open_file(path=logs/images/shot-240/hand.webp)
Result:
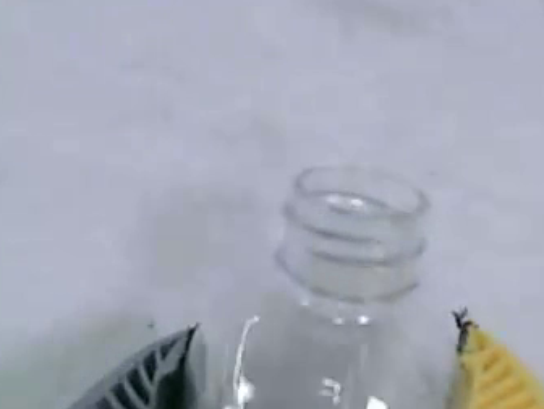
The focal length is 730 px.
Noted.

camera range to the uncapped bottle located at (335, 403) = 13 centimeters
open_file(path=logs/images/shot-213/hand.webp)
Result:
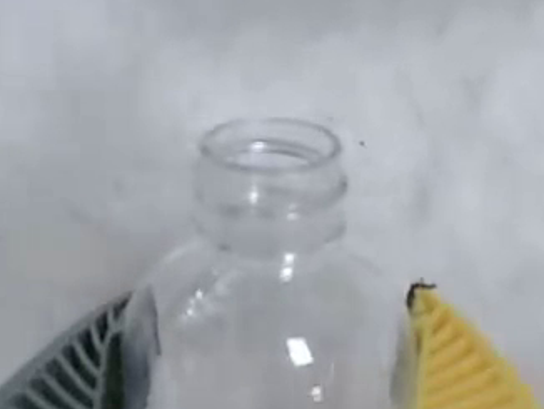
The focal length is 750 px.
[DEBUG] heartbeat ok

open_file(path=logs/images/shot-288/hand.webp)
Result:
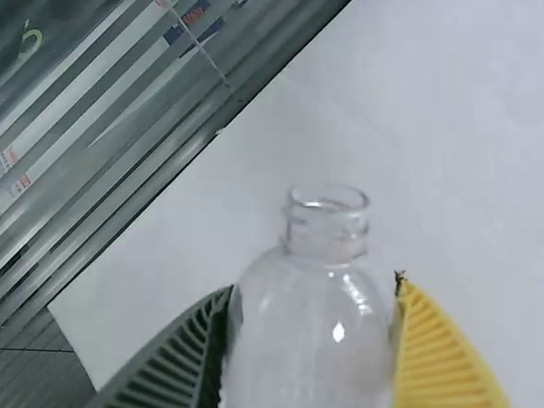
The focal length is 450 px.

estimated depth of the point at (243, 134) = 36 centimeters
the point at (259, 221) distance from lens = 33 centimeters
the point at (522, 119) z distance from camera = 29 centimeters
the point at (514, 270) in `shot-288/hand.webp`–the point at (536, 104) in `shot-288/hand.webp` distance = 11 centimeters
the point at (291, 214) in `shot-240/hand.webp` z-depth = 13 centimeters
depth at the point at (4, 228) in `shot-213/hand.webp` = 15 centimeters
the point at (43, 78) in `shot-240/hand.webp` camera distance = 12 centimeters
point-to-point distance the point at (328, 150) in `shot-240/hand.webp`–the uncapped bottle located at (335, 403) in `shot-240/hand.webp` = 5 centimeters
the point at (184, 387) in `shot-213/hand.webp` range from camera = 14 centimeters
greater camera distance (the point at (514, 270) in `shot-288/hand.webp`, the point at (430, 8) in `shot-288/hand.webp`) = The point at (430, 8) in `shot-288/hand.webp`
